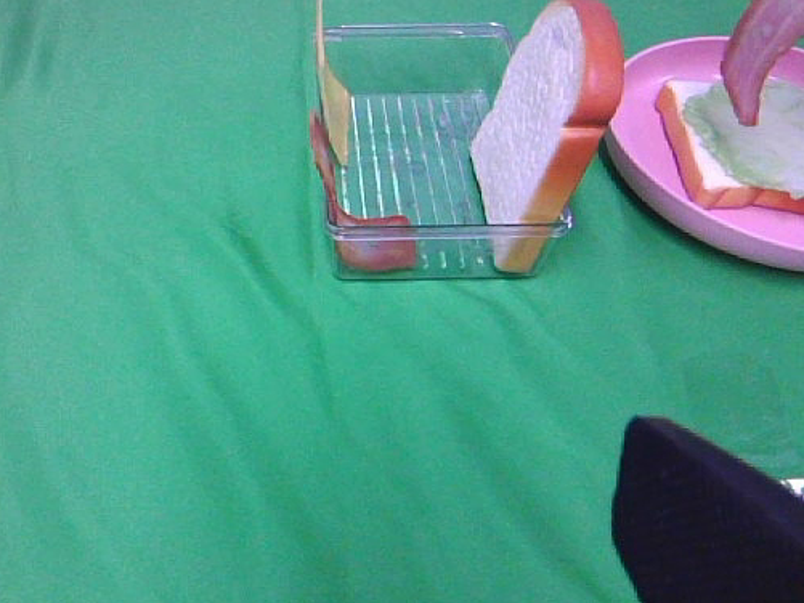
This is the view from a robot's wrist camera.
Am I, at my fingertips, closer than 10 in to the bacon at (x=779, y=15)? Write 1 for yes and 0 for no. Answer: 0
